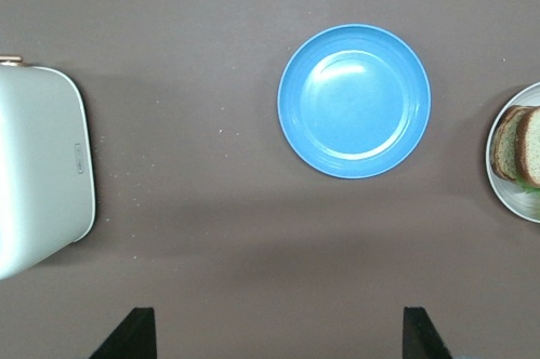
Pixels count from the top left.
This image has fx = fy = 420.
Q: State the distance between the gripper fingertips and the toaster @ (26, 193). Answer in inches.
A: 14.6
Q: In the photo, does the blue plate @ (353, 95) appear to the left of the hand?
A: no
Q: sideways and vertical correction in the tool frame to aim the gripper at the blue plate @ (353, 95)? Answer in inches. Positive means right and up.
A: (2.7, 4.3)
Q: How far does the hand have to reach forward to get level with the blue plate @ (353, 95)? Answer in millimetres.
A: 401
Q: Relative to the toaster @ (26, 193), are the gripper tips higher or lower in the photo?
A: lower
